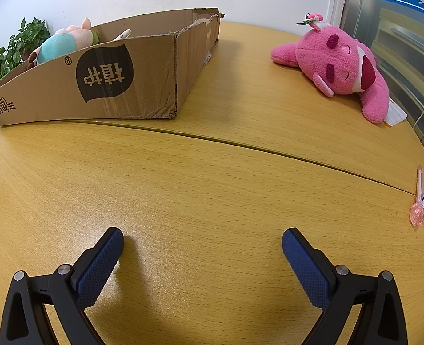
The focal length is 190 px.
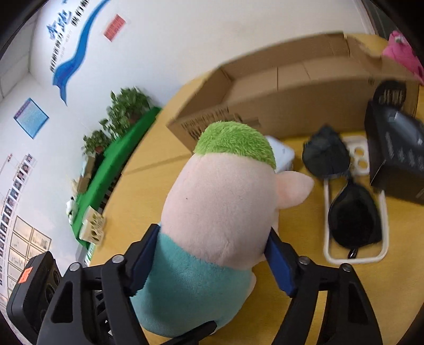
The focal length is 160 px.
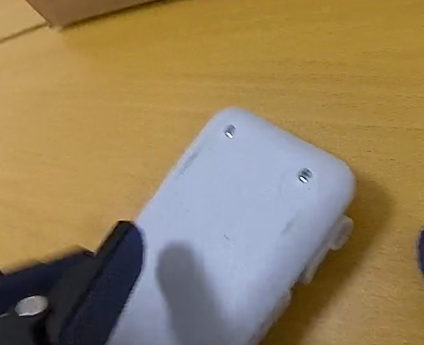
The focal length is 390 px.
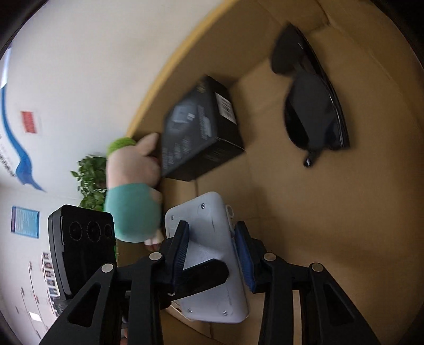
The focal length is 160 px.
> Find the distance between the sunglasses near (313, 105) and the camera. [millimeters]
80
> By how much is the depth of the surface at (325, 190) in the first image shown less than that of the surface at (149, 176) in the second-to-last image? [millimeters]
49
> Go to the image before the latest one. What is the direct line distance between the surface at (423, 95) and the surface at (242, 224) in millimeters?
83
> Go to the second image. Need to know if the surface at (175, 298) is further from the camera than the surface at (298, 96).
no
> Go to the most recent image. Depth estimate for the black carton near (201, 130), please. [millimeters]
145
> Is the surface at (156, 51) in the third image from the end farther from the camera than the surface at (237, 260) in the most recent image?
yes
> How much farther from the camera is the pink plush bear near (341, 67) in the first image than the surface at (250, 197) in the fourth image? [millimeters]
38
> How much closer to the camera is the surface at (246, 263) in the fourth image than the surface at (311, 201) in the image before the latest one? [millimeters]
33
